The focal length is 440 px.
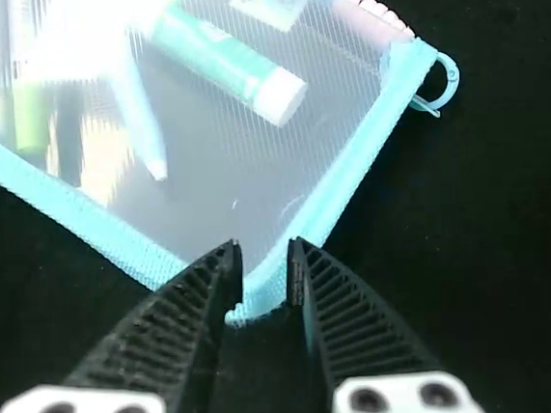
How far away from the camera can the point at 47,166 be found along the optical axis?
0.169 metres

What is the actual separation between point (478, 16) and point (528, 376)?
0.152 meters

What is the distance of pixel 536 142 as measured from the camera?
0.596ft

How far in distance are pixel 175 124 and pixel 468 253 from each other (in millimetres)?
125

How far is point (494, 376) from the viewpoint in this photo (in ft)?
0.517

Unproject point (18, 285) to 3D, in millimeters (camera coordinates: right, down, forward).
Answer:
(-95, 29, 164)

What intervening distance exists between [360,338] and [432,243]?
0.085 meters

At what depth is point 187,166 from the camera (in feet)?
0.563

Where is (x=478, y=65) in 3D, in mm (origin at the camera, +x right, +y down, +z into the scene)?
(89, -62, 191)

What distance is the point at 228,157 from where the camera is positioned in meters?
0.171

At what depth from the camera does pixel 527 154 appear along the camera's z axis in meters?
0.180

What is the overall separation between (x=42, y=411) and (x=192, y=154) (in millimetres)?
112

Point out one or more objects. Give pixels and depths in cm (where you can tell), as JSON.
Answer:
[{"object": "glue stick", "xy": [224, 64]}, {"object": "small teal ring", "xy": [441, 79]}, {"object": "pouch", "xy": [249, 165], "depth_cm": 17.0}]

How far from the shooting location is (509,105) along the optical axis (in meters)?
0.186

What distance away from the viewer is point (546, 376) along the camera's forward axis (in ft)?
0.522
